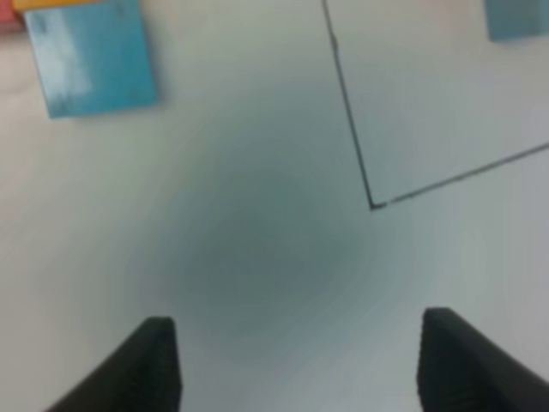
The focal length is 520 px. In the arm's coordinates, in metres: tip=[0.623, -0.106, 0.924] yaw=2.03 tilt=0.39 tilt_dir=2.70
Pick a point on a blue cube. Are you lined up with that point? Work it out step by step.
Blue cube: pixel (90, 56)
Going straight down, the gripper lands at: (177, 220)
Error right in the picture ≈ -0.038 m
Error up in the picture ≈ 0.074 m
Picture right, in the arm's axes = (cos(yaw), sin(yaw)) = (cos(2.03), sin(2.03)) = (-0.443, 0.896)
Picture up, in the arm's axes = (-sin(yaw), cos(yaw)) = (-0.896, -0.443)
Move = error right × picture right + error up × picture up = -0.038 × (-0.443, 0.896) + 0.074 × (-0.896, -0.443) = (-0.049, -0.067) m
Target = tip + move = (0.623, -0.106) + (-0.049, -0.067) = (0.574, -0.173) m
Length of the move = √((-0.049)² + (-0.067)²) = 0.083 m
Lined up (within 0.02 m)? 0.083 ≥ 0.02, so no
